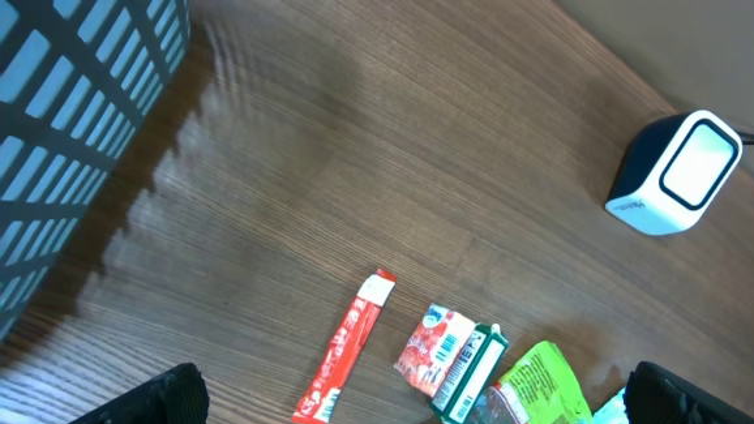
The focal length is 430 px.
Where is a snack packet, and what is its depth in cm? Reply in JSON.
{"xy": [441, 333], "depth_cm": 37.1}
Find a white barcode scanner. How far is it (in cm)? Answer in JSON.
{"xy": [682, 155], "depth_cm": 43.5}
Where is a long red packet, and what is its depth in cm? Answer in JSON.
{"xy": [315, 408], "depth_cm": 37.3}
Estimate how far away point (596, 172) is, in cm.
49.2
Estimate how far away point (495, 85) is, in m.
0.446
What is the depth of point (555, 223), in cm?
47.2
